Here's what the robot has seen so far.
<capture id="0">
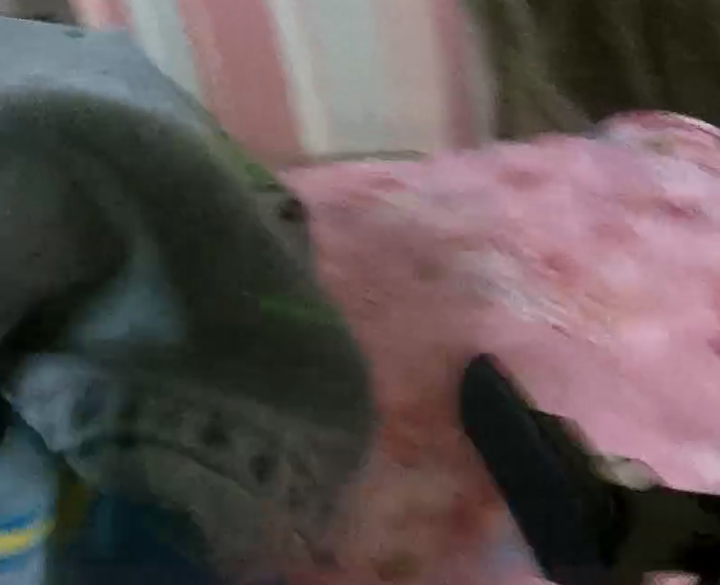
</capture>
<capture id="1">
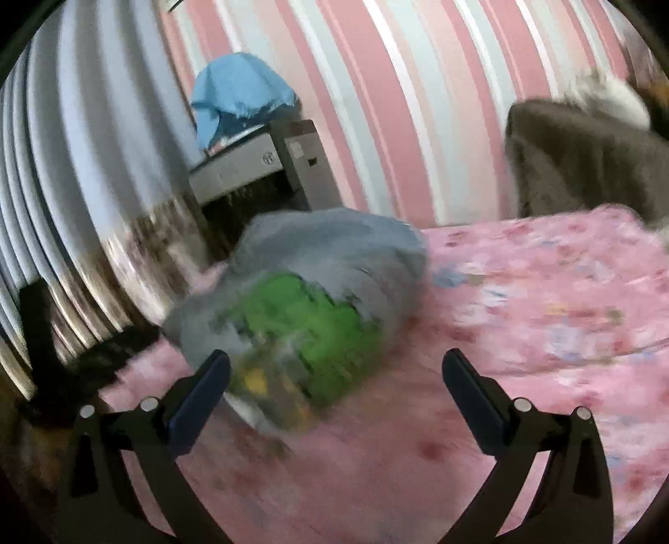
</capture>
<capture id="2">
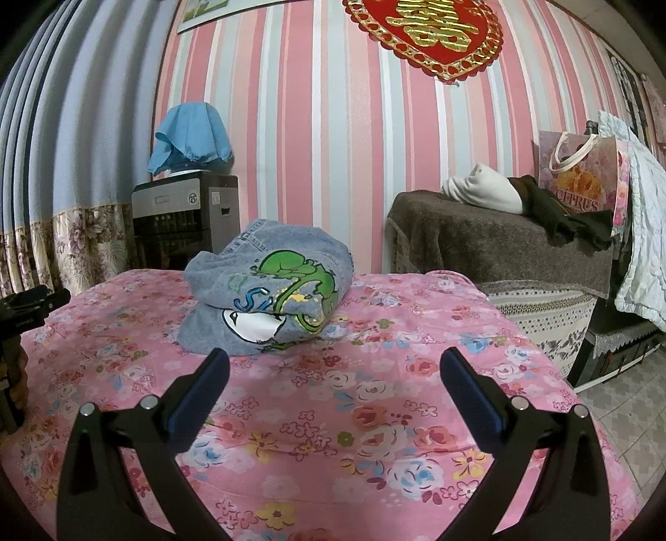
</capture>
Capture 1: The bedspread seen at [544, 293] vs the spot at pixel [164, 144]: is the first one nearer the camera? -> Yes.
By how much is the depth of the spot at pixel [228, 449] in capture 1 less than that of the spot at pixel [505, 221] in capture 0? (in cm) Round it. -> 13 cm.
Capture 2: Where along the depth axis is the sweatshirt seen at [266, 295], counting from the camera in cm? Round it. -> 26 cm.
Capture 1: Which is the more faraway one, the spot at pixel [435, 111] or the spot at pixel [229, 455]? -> The spot at pixel [435, 111].
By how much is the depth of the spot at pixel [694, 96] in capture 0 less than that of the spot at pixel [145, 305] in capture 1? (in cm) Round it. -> 28 cm.
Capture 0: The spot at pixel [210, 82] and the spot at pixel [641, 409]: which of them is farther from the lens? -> The spot at pixel [210, 82].
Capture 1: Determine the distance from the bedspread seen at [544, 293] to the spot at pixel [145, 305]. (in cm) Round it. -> 92 cm.
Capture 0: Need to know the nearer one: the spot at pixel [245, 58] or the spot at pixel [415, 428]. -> The spot at pixel [415, 428].
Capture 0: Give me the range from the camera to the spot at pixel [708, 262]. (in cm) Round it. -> 26 cm.
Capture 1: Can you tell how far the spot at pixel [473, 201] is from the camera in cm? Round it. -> 79 cm.
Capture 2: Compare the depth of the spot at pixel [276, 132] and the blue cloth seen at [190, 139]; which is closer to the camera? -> The blue cloth seen at [190, 139].
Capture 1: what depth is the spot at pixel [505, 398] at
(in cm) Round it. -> 7 cm.
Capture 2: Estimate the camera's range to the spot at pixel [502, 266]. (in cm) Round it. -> 52 cm.
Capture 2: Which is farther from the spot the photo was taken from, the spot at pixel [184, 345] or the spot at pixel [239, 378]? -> The spot at pixel [184, 345].
